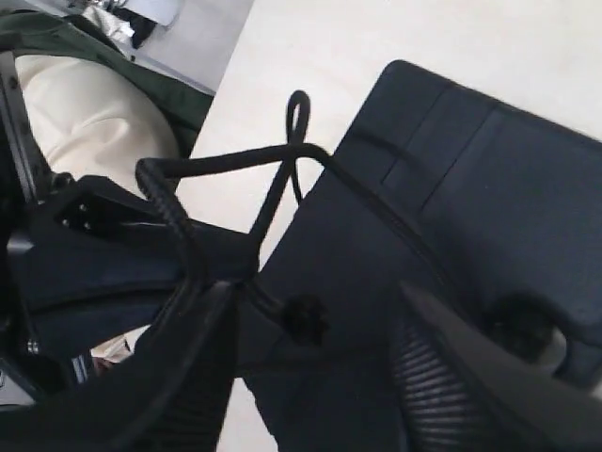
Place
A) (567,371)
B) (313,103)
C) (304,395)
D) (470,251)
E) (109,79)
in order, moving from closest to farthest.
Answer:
(567,371), (470,251), (304,395), (313,103), (109,79)

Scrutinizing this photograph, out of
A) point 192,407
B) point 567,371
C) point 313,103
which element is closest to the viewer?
point 192,407

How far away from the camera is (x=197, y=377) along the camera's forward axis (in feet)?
0.258

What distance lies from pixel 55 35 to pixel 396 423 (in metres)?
0.813

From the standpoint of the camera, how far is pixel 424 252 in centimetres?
27.4

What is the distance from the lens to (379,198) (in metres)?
0.310

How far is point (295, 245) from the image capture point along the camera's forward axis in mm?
362

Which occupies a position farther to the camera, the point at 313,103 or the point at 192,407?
the point at 313,103

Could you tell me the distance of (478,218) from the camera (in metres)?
0.257

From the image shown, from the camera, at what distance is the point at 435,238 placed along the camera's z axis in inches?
10.72

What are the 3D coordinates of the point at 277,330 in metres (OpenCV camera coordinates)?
(-0.017, 0.092, 0.349)

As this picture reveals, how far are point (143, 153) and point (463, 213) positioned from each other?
0.491 metres

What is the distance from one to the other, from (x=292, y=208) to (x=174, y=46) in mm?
2600

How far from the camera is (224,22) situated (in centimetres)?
236.9

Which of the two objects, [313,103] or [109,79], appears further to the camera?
[109,79]

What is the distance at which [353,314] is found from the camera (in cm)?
30.3

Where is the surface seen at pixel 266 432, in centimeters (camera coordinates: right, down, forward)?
(-2.9, 19.8, 41.2)

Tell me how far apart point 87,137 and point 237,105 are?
0.200 metres

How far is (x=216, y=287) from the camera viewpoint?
4.33 inches

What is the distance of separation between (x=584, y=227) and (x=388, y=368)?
0.423 feet

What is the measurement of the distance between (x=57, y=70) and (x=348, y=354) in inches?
25.12

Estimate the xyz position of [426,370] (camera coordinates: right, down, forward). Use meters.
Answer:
(0.024, 0.031, 0.089)

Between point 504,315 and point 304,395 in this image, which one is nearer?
point 504,315
